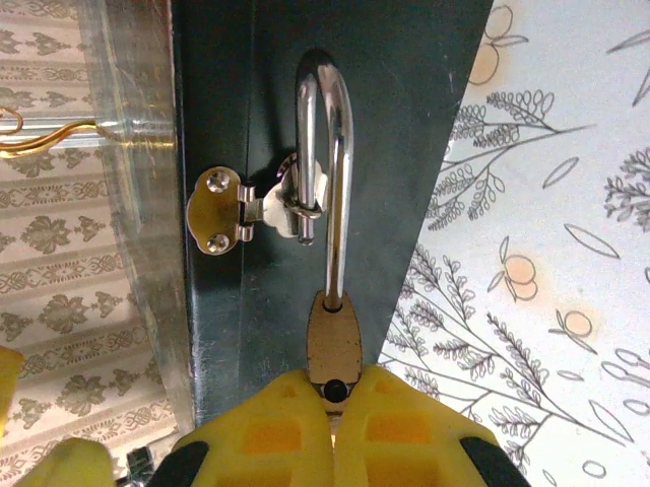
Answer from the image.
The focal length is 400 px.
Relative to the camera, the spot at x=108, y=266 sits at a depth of 0.726m.
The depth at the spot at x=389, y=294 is 0.158m.
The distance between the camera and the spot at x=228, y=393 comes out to 0.134m.
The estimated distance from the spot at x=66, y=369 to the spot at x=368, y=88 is 0.765m.
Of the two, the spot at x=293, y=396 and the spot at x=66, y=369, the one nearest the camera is the spot at x=293, y=396.
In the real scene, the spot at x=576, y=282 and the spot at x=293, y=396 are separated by 0.078m, point to point.
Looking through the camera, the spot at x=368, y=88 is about 0.099m away.
